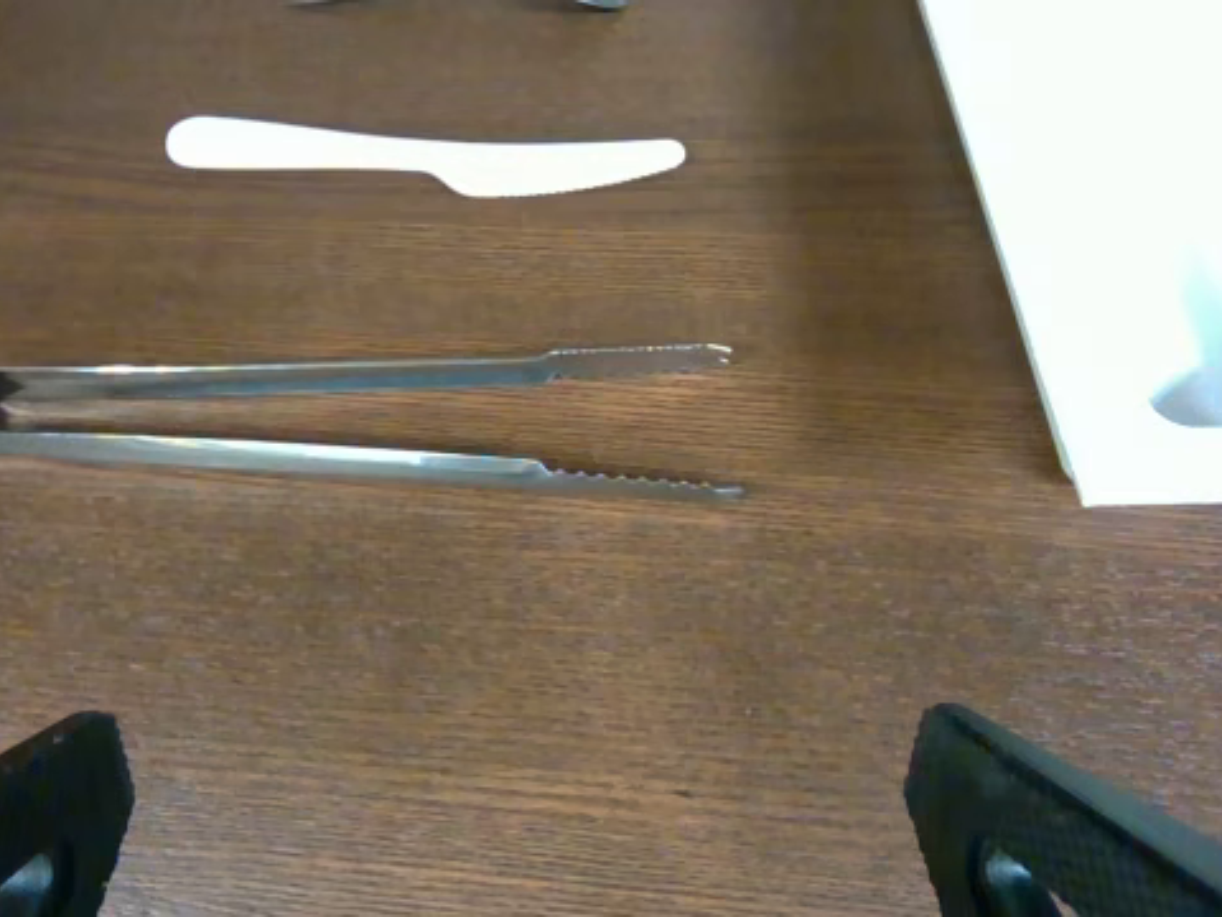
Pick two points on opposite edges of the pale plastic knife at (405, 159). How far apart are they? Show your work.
Actual size ≈ 17.0 cm
Edges: (166, 147), (654, 173)
Size in the image = √((654 − 166)² + (173 − 147)²) = 489 px
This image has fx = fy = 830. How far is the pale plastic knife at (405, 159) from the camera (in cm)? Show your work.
Depth = focal length × actual size / size in the image = 830 × 17.0 / 489 = 28.9 cm
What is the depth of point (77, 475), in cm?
23.2
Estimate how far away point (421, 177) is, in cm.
26.9
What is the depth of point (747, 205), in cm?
25.0
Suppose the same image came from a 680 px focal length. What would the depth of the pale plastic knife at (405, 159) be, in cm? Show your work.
Depth = focal length × actual size / size in the image = 680 × 17.0 / 489 = 23.6 cm
